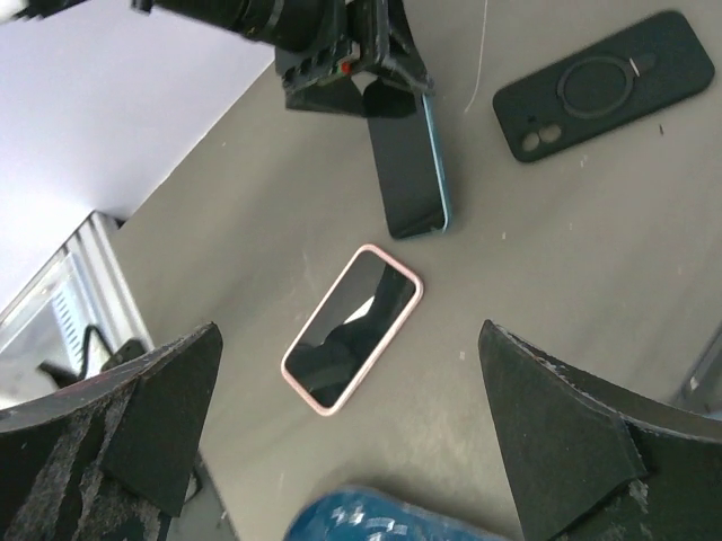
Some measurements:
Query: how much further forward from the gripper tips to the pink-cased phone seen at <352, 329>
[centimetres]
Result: About 14.1 cm.
